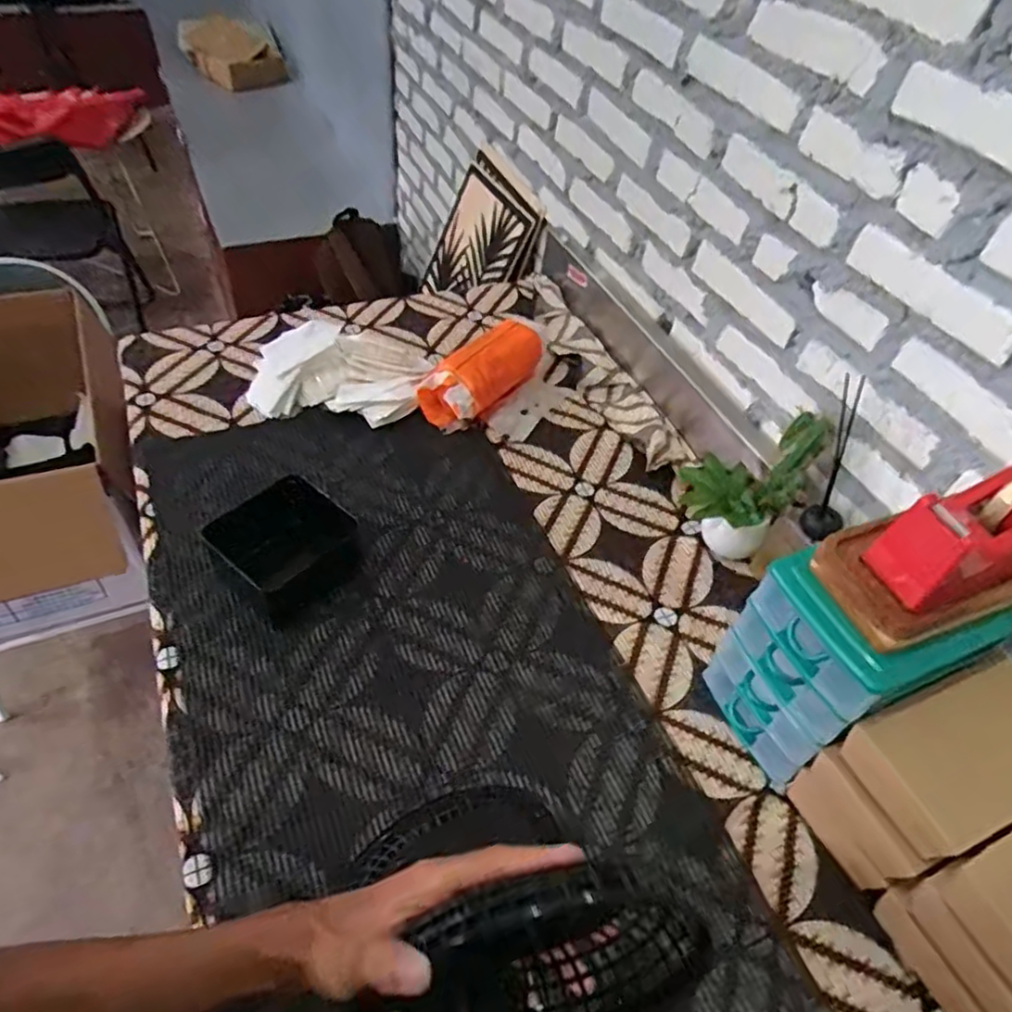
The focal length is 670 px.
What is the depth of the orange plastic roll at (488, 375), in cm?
97.1
